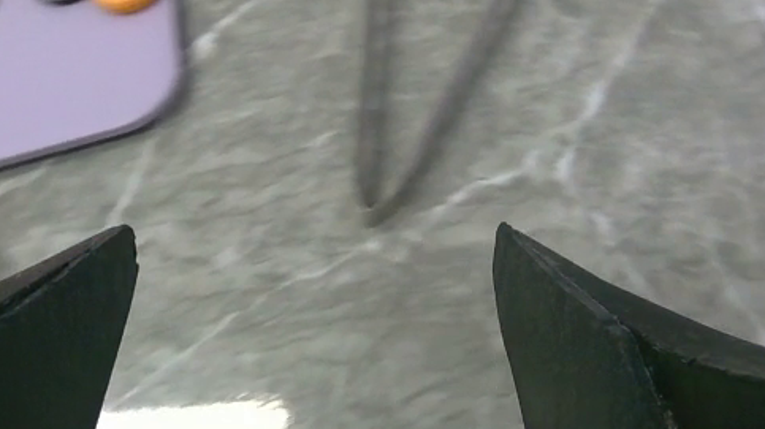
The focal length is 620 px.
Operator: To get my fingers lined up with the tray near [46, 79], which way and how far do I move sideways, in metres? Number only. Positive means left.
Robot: 0.170
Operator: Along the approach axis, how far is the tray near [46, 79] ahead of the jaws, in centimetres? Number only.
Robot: 20.1
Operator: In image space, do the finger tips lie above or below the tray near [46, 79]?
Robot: below
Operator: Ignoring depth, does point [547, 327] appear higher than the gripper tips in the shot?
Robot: no
